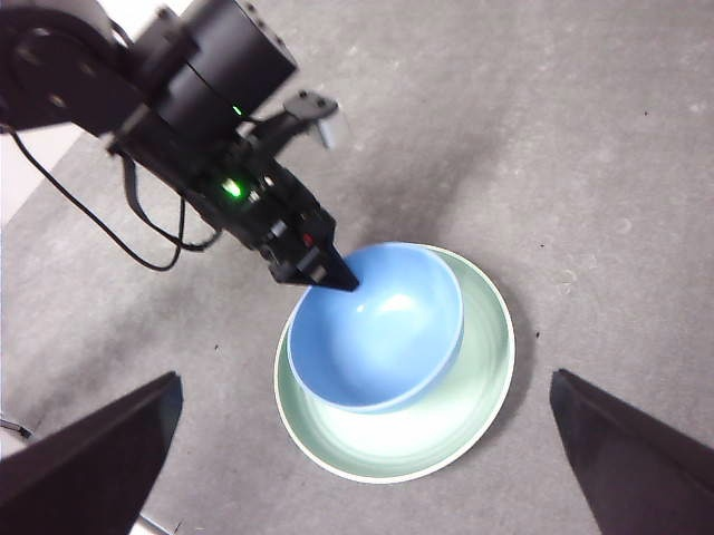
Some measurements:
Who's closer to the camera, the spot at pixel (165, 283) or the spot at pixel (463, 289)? the spot at pixel (463, 289)
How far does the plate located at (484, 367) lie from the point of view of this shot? 0.394 meters
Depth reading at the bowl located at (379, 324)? 0.415 meters
